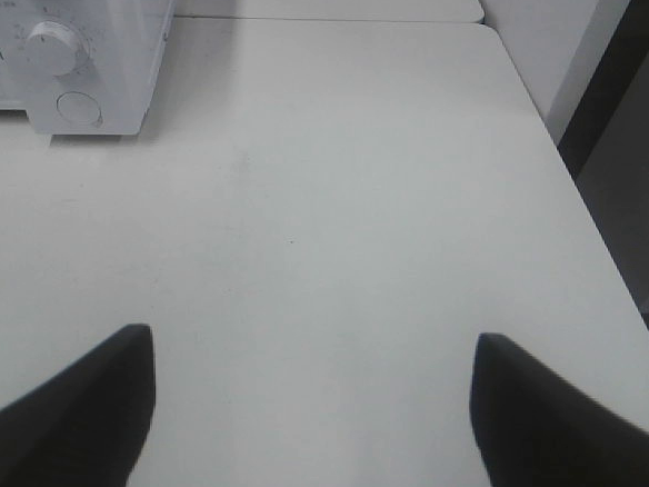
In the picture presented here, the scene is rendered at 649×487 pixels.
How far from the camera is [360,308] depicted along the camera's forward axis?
0.411 m

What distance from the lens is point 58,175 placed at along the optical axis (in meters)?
0.481

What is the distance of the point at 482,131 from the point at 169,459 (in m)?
0.406

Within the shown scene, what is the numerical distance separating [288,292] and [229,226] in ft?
0.268

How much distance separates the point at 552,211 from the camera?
486 millimetres

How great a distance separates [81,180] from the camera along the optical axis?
478mm

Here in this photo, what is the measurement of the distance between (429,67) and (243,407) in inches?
17.02

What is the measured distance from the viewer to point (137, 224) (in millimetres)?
451

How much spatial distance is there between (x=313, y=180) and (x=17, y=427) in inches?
16.82

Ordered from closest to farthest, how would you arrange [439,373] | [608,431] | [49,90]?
[608,431] → [439,373] → [49,90]

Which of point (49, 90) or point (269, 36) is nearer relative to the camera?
point (49, 90)

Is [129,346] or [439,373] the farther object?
[439,373]

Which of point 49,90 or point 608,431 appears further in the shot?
point 49,90

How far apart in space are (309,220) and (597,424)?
0.384 metres

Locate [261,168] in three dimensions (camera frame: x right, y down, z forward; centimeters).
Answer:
(-5.7, -6.8, 50.0)

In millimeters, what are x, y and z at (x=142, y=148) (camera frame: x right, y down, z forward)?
(-167, -87, 508)

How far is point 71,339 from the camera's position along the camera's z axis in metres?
0.383

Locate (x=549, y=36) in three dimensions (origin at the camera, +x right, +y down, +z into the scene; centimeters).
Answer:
(22.7, -21.0, 56.2)

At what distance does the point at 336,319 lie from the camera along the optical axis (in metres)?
0.403

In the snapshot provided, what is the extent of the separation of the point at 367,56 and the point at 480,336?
36.4 cm

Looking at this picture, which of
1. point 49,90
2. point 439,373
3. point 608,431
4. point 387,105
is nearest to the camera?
point 608,431

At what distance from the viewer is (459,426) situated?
0.358 metres

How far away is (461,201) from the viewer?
487mm
